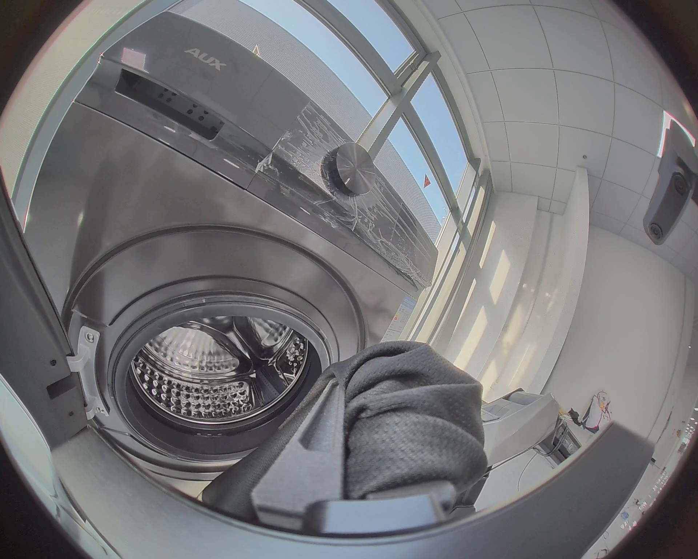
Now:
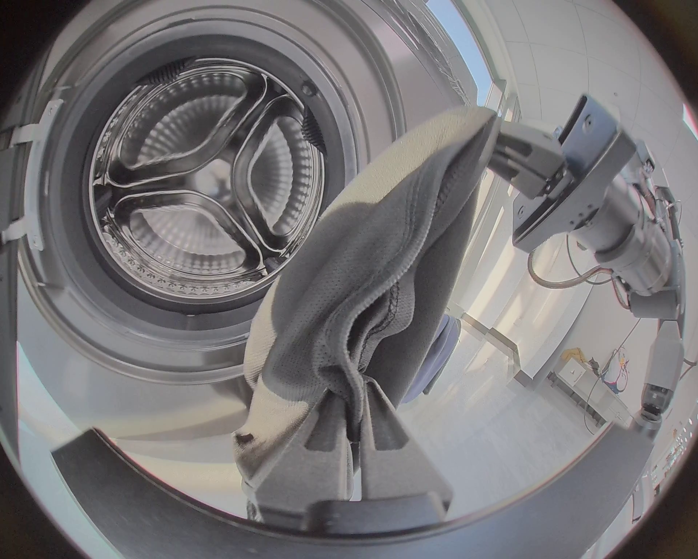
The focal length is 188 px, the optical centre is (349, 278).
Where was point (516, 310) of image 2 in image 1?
[492, 374]
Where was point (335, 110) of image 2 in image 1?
[315, 345]
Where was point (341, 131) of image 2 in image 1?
[319, 355]
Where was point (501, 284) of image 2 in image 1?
[475, 352]
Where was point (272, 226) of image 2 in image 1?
[263, 342]
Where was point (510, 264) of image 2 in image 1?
[484, 332]
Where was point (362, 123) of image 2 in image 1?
[334, 339]
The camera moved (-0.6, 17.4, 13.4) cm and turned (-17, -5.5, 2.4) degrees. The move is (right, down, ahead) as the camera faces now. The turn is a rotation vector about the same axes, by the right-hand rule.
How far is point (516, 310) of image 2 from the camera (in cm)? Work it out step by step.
In image 1: (492, 374)
Lens distortion: too large to triangulate
Depth by eye ≈ 179.2 cm
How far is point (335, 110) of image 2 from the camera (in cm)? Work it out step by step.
In image 1: (315, 345)
Lens distortion: too large to triangulate
Depth by eye ≈ 14.0 cm
